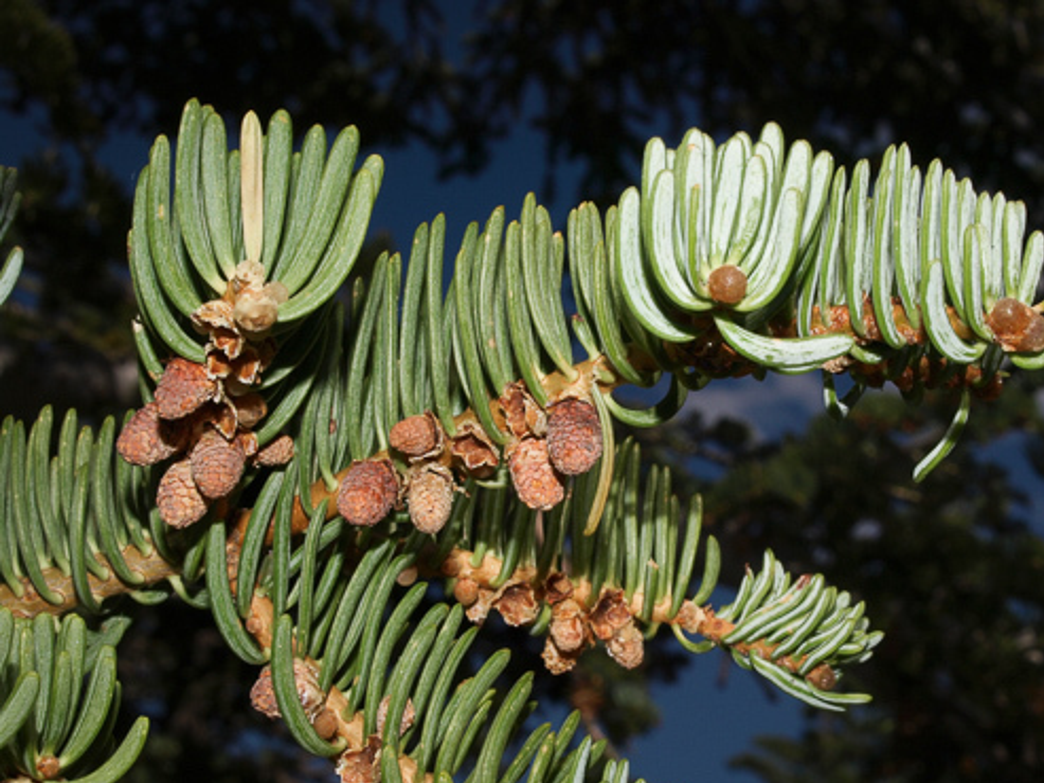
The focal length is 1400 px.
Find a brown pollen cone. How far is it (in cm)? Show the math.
Location: (572, 436)
Edges: (572, 398), (574, 472)
Apparent span = sqrt((574 - 572)**2 + (472 - 398)**2) = 74 px
True span ~ 1.1 cm
Distance from the camera = focal length * true span / apparent span = 1400 * 1.1 / 74 = 20.8 cm
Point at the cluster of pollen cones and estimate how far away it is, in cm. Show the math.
Location: (210, 405)
Edges: (168, 523), (261, 267)
Apparent span = sqrt((261 - 168)**2 + (523 - 267)**2) = 272 px
True span ~ 4.0 cm
Distance from the camera = focal length * true span / apparent span = 1400 * 4.0 / 272 = 20.6 cm
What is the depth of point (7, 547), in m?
0.228
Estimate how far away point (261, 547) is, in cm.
21.3
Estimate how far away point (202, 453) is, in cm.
20.6
